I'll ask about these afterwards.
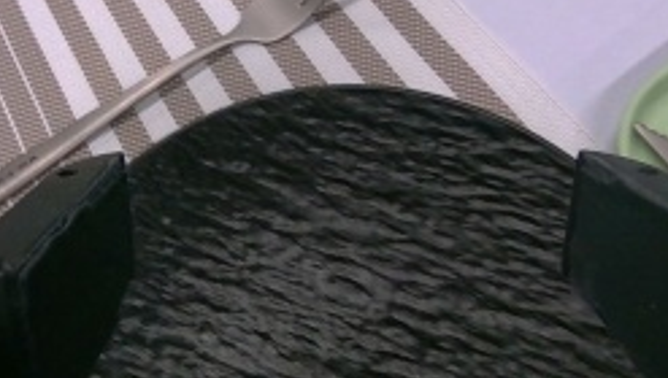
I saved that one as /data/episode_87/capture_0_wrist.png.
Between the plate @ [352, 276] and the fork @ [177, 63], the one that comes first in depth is the plate.
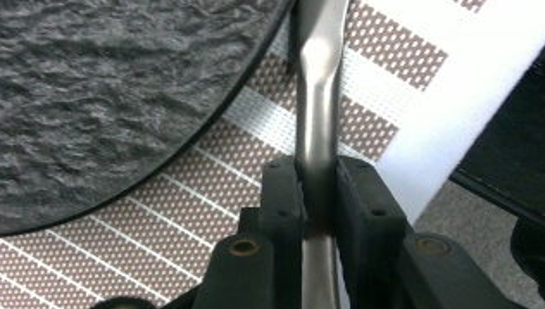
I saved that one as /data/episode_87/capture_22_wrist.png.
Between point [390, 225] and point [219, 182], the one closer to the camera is point [390, 225].
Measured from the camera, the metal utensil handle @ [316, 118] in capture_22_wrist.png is 9 cm away.
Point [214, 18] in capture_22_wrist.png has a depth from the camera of 9 cm.
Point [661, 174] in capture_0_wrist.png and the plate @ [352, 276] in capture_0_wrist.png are 11 cm apart.
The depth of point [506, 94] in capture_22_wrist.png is 10 cm.
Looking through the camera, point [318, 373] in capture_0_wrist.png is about 18 cm away.
